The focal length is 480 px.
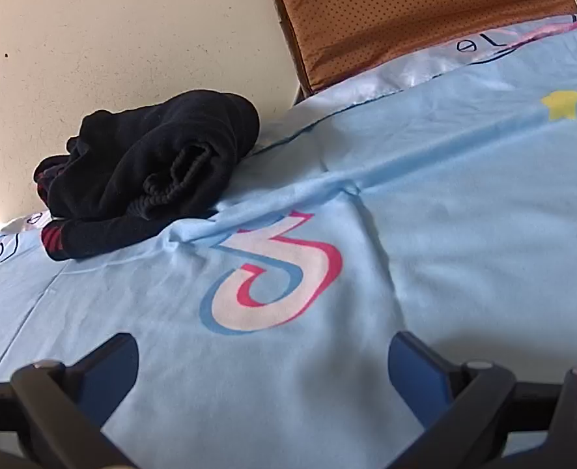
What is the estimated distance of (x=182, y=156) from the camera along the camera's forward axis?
31.3cm

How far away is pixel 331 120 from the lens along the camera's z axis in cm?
38.3

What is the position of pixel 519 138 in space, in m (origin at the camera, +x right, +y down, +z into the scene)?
(0.124, -0.051, 0.235)

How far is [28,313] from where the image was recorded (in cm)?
29.0

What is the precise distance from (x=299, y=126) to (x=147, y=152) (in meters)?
0.144

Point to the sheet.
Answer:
(436, 223)

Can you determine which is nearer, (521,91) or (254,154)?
(521,91)

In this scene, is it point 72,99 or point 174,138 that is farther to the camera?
point 72,99

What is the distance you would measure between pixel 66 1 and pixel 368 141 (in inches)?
11.67

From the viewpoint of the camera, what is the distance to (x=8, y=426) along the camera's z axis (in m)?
0.071

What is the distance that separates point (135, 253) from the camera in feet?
1.014

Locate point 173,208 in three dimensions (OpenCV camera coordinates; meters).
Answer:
(-0.076, -0.017, 0.314)

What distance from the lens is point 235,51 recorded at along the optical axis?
383 millimetres

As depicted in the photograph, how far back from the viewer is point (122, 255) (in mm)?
315

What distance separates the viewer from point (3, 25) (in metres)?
0.373

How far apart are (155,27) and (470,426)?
401mm

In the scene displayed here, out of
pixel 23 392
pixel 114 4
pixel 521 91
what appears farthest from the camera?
pixel 114 4

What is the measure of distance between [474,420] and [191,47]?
15.21 inches
